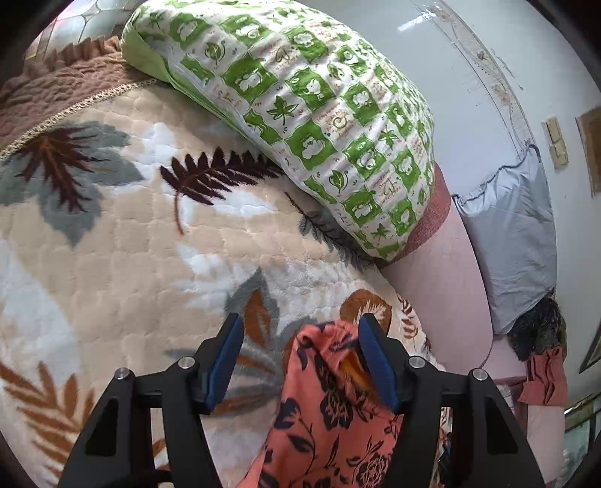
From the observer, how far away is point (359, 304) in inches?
12.27

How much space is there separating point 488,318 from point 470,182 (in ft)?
1.45

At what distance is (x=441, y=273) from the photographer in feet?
1.45

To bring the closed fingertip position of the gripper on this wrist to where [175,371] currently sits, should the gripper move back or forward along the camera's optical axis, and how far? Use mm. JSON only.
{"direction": "back", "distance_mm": 65}

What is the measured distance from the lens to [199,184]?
190mm

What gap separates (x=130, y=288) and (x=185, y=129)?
0.17 m

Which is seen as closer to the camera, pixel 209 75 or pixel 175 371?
pixel 175 371

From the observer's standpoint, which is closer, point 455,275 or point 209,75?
point 209,75

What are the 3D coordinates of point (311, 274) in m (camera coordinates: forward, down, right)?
(0.252, 0.018, 0.013)

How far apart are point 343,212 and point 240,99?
0.555 feet

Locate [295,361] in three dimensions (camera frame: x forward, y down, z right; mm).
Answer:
(162, 79, -3)

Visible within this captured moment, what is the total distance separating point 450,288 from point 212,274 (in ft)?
1.70

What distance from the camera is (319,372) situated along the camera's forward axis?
0.563 feet

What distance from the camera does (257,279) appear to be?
0.647 ft

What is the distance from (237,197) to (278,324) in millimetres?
127

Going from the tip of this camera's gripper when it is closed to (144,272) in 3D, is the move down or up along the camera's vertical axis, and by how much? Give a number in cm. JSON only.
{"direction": "up", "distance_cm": 2.5}

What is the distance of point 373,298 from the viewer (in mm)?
353

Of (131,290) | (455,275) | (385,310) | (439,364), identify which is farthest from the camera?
(439,364)

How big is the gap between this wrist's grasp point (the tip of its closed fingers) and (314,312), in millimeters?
114

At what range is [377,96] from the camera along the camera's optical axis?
7.98 inches

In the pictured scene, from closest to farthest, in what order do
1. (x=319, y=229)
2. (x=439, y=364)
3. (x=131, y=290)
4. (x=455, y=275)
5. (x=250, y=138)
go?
(x=131, y=290)
(x=250, y=138)
(x=319, y=229)
(x=455, y=275)
(x=439, y=364)

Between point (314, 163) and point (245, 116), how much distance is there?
8.6cm

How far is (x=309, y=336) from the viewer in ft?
0.58

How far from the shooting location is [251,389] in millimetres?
155

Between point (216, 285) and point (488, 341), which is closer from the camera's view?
point (216, 285)

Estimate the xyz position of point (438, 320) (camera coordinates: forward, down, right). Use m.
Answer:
(0.497, 0.159, 0.354)

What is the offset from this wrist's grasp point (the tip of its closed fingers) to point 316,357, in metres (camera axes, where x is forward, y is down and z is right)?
(0.045, 0.047, 0.014)
